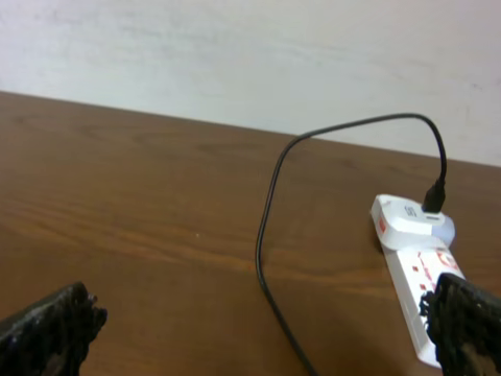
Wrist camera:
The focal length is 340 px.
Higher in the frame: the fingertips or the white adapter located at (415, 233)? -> the white adapter located at (415, 233)
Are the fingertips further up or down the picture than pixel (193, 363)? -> up
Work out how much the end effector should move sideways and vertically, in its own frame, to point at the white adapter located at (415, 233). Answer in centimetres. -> right by 15.7; down by 10.7
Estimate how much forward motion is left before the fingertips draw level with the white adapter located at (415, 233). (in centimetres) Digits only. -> 21.0
